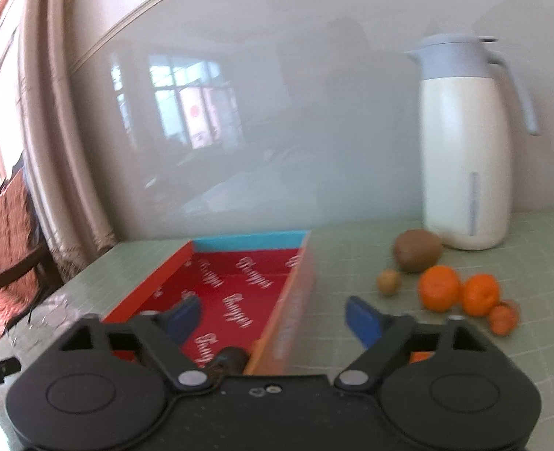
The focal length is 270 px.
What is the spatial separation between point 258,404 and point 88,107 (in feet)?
2.616

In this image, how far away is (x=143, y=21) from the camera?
0.416m

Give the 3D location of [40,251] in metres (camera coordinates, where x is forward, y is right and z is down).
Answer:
(0.588, -0.706, 0.067)

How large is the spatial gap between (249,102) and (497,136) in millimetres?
375

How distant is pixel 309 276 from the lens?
29.1 cm

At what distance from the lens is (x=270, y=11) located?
0.351 metres

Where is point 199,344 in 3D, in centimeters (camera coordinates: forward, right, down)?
(24.5, -7.7, 11.6)

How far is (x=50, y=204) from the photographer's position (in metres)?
0.525

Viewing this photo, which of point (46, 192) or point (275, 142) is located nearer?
point (275, 142)

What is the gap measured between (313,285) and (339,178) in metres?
0.202

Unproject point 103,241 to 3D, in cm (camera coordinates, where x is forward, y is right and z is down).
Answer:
(62.3, -46.1, 3.9)

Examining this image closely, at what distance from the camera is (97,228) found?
0.609m

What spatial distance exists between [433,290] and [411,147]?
9.99 inches

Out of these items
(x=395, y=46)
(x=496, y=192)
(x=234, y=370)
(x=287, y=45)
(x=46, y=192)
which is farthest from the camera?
(x=46, y=192)

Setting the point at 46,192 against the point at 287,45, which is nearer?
the point at 287,45

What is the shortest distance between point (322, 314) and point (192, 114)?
0.421 m

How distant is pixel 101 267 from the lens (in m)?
0.493

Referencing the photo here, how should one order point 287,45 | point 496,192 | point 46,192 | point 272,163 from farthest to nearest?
1. point 46,192
2. point 272,163
3. point 287,45
4. point 496,192

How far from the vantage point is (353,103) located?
37.7cm

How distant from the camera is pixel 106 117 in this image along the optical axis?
546 millimetres

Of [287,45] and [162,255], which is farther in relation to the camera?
[162,255]

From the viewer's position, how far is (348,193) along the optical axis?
0.437m

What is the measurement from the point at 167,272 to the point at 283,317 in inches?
6.91
